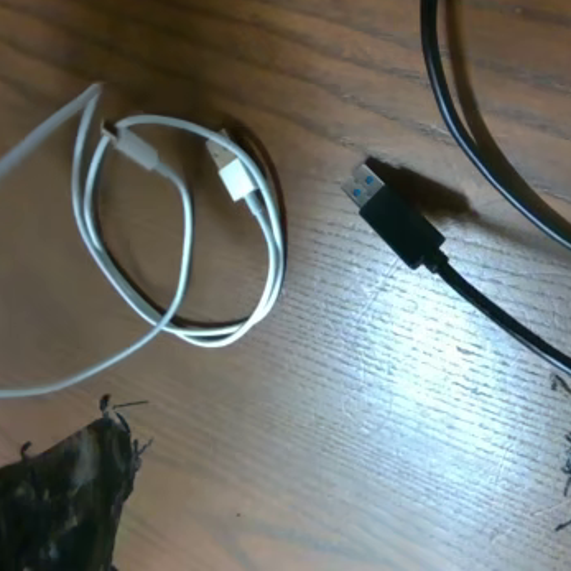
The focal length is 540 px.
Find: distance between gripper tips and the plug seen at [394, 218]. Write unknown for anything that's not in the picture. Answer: 99 mm
